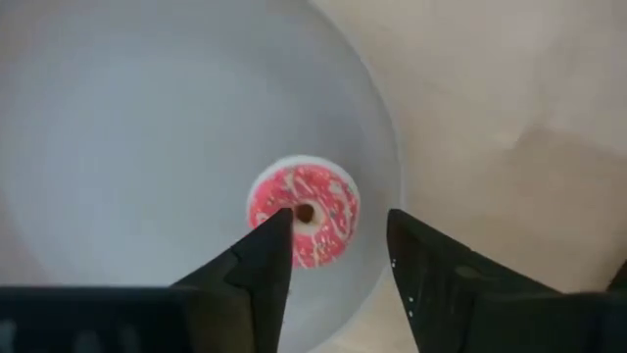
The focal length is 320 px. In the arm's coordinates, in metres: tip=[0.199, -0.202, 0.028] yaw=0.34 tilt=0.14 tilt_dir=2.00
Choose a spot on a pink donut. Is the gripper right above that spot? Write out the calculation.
Pink donut: at (306, 184)
Going straight down, the gripper lands at: (338, 212)
Error right in the image ≈ -0.014 m
Error up in the image ≈ 0.011 m
Image right, in the arm's axes = (cos(yaw), sin(yaw)) = (cos(0.34), sin(0.34)) = (0.943, 0.333)
Image up, in the arm's axes = (-sin(yaw), cos(yaw)) = (-0.333, 0.943)
Move = error right · image right + error up · image up = -0.014 · (0.943, 0.333) + 0.011 · (-0.333, 0.943) = (-0.017, 0.006) m
Goal = tip + move = (0.199, -0.202) + (-0.017, 0.006) = (0.182, -0.196) m
Distance to move = √((-0.017)² + 0.006²) = 0.018 m
Lined up (within 0.02 m)? 0.018 < 0.02, so yes
